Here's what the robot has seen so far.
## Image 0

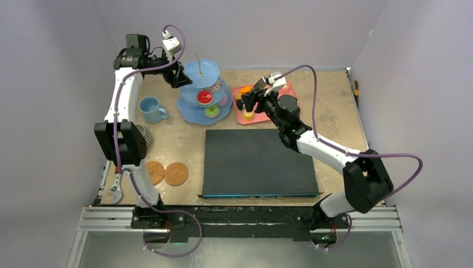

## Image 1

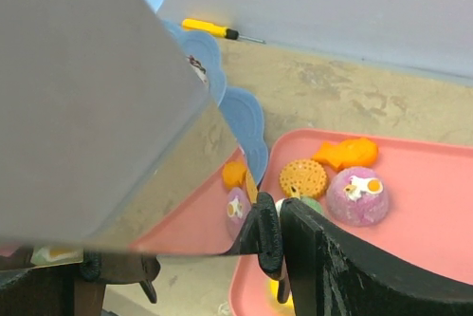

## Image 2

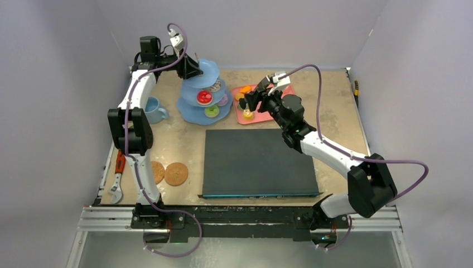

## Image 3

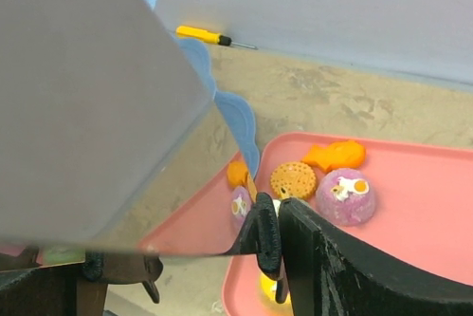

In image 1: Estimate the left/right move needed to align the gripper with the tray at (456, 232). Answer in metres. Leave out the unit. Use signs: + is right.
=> 0.222
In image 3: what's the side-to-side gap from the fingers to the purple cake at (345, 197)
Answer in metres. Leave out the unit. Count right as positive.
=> 0.132
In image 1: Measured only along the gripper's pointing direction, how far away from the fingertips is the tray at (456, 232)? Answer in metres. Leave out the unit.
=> 0.093
